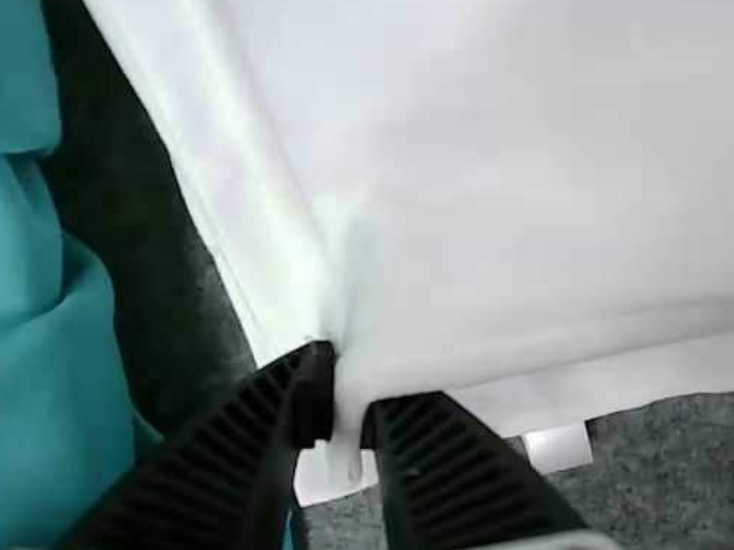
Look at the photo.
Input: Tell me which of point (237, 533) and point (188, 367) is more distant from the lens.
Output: Point (188, 367) is the farther one.
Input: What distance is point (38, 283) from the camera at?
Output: It's 117 millimetres away.
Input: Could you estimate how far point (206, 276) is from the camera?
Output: 154 millimetres from the camera.
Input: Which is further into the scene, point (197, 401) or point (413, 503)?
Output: Point (197, 401), I'd say.
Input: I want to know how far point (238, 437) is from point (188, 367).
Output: That's roughly 62 millimetres.
